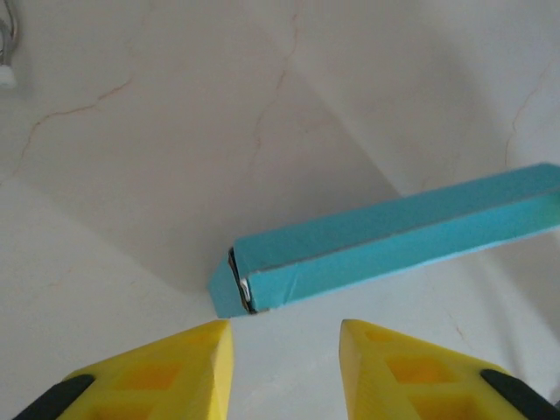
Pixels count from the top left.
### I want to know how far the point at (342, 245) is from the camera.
15.3 cm

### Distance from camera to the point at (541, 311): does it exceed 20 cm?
yes

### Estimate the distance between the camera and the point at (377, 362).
6.7 cm

